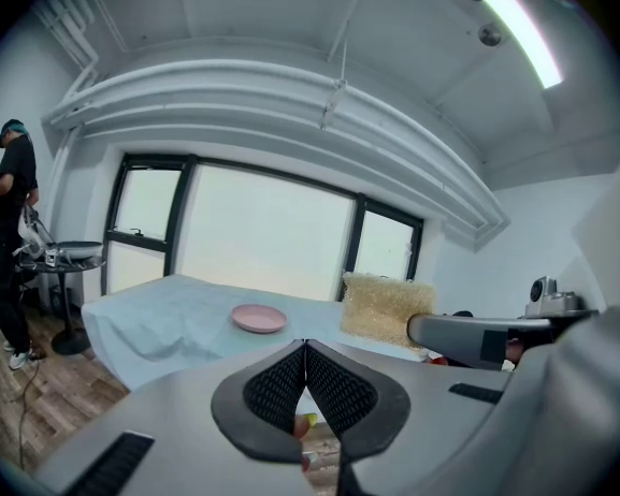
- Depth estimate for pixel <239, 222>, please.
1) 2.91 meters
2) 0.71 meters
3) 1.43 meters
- 3
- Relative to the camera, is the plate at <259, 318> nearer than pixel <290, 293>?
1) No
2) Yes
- 2
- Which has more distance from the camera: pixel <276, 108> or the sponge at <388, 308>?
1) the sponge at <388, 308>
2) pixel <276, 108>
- 2
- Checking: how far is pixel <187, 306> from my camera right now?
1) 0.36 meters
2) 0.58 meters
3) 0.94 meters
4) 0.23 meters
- 2
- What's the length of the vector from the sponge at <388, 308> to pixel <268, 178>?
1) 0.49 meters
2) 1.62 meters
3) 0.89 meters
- 2
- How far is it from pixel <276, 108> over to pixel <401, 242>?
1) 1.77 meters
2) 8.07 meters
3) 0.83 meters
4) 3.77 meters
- 1
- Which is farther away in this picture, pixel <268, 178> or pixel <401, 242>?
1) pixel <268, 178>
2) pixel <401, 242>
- 2
